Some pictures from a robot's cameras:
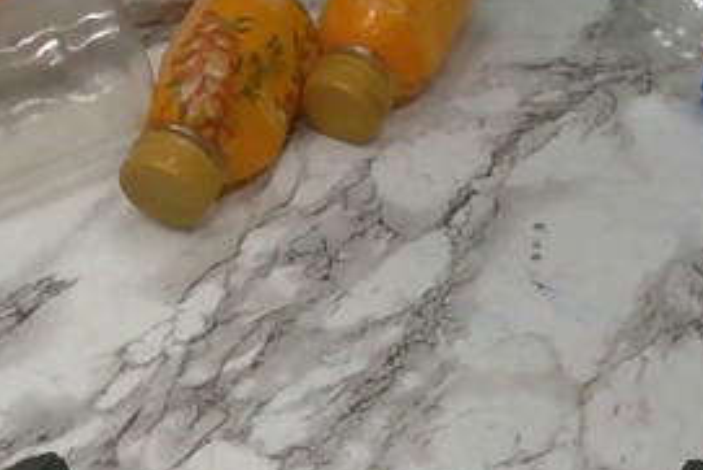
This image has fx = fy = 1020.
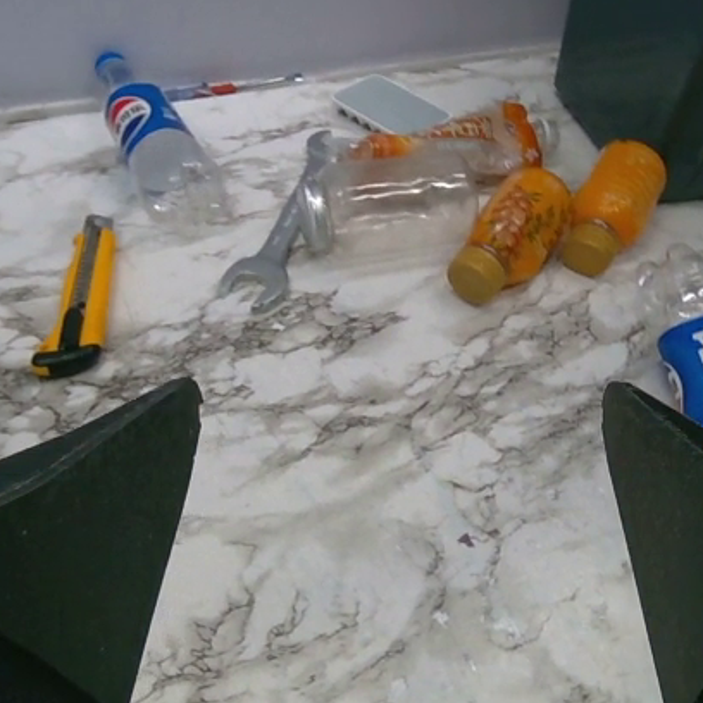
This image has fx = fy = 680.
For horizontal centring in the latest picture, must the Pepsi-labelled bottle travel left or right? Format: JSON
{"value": "right"}

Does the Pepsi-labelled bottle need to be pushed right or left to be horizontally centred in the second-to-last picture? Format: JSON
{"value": "left"}

